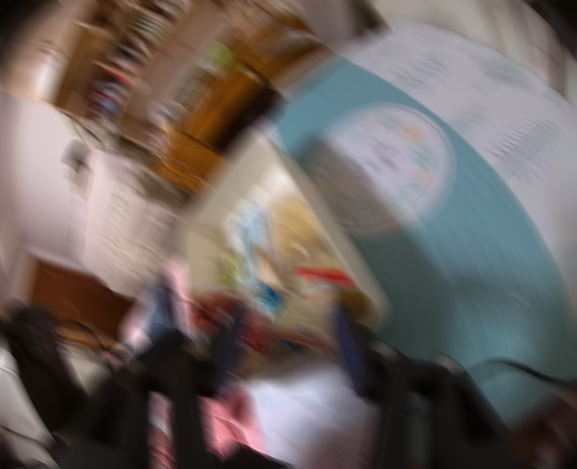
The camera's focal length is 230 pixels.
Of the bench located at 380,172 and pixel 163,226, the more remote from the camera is pixel 163,226.
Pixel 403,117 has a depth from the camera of 257 millimetres.
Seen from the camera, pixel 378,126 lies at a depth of 283 millimetres.
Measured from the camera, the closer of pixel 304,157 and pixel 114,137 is pixel 304,157.
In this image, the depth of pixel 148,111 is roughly 1271 millimetres.
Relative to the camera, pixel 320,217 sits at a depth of 211 millimetres.
